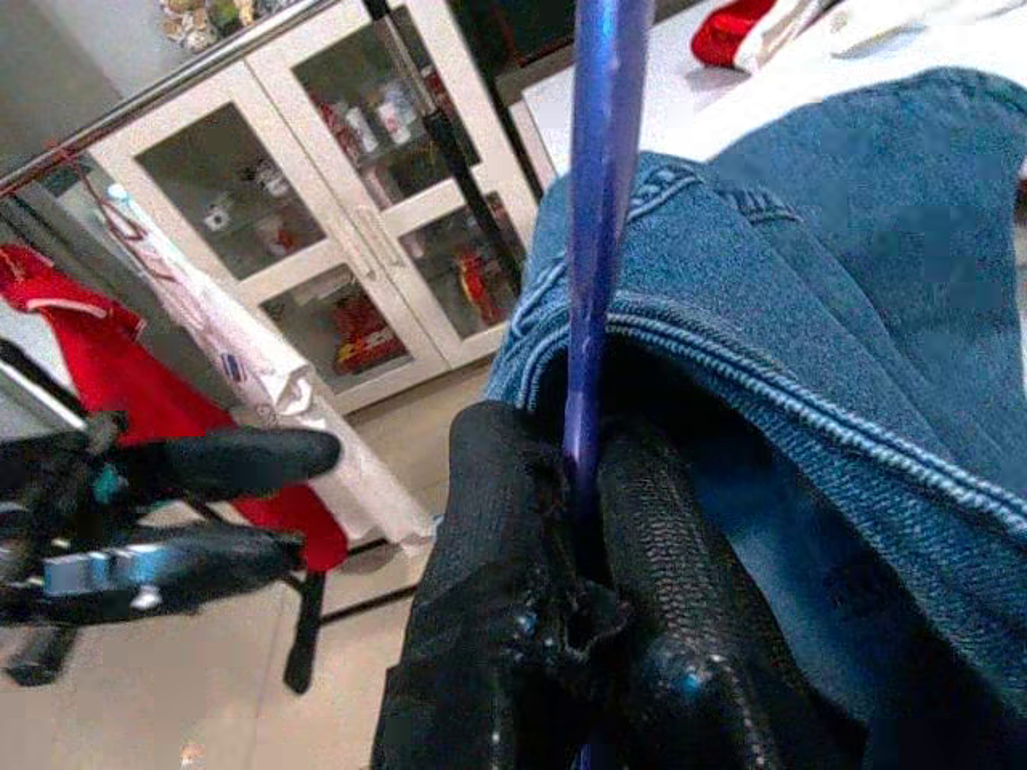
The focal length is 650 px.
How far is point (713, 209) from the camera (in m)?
0.13
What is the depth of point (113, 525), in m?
0.23
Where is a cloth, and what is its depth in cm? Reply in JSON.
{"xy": [262, 368], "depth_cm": 84.2}
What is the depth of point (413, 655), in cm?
6.0
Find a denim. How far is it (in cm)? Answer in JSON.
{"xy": [819, 271], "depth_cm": 13.7}
